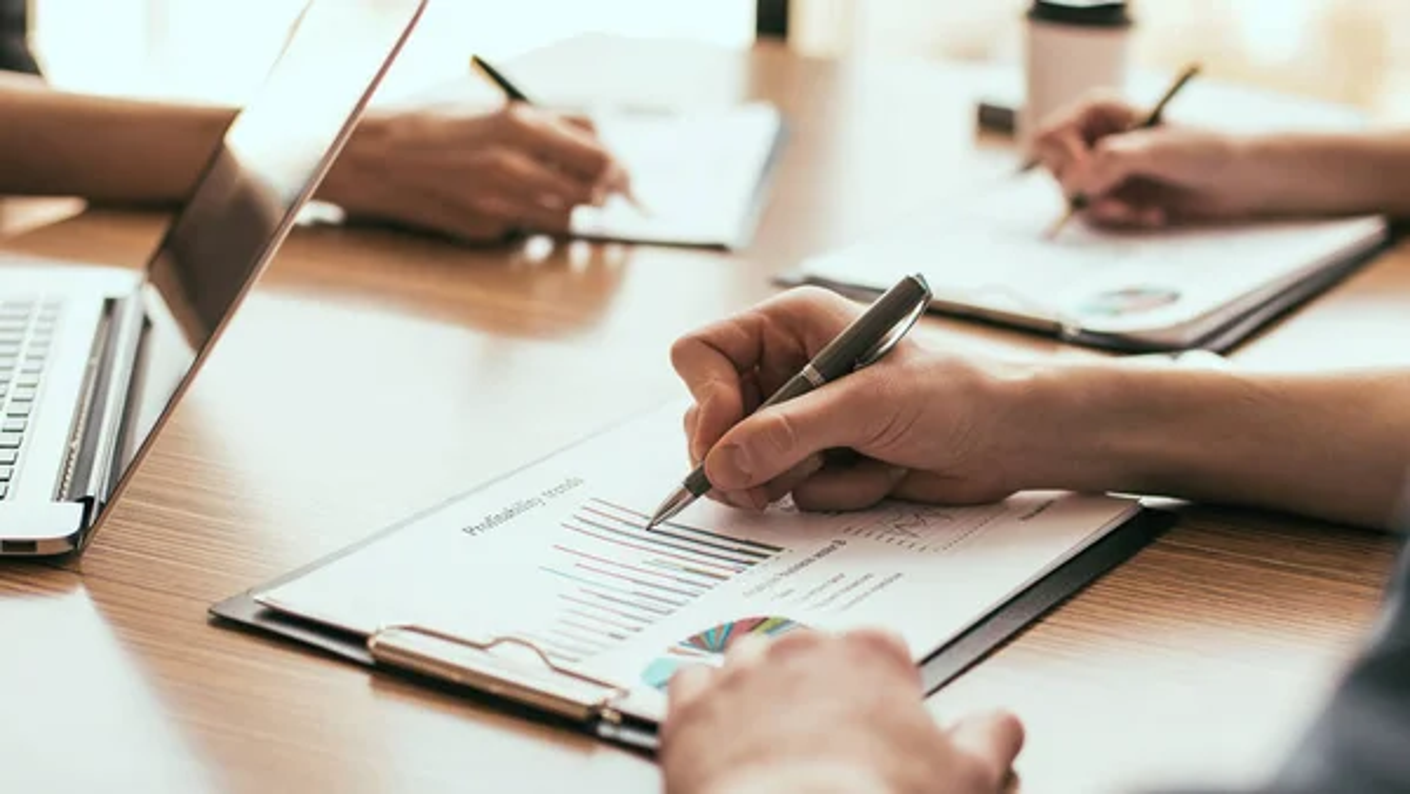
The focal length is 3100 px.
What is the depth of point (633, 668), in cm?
101.0
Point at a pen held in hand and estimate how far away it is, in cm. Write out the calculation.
Pixel: (828, 367)
Endpoints: (647, 525), (929, 285)
Size in the image = sqrt((929 - 647)^2 + (525 - 285)^2) = 370 px
Actual size: about 13.5 cm
Distance from the camera = focal length * actual size / size in the image = 3100 * 13.5 / 370 = 113.1 cm
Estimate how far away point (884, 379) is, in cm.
112.6
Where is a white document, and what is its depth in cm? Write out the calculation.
Pixel: (687, 569)
Endpoints: (257, 597), (1131, 513)
Size in the image = sqrt((1131 - 257)^2 + (597 - 513)^2) = 878 px
Actual size: about 30.8 cm
Distance from the camera = focal length * actual size / size in the image = 3100 * 30.8 / 878 = 108.7 cm
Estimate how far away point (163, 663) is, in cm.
102.9
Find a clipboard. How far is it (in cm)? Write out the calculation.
Pixel: (598, 694)
Endpoints: (217, 623), (1169, 525)
Size in the image = sqrt((1169 - 217)^2 + (623 - 525)^2) = 957 px
Actual size: about 31.4 cm
Distance from the camera = focal length * actual size / size in the image = 3100 * 31.4 / 957 = 101.7 cm
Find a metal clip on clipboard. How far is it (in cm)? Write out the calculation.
Pixel: (499, 673)
Endpoints: (370, 637), (616, 703)
Size in the image = sqrt((616 - 370)^2 + (703 - 637)^2) = 255 px
Actual size: about 8.3 cm
Distance from the camera = focal length * actual size / size in the image = 3100 * 8.3 / 255 = 100.9 cm
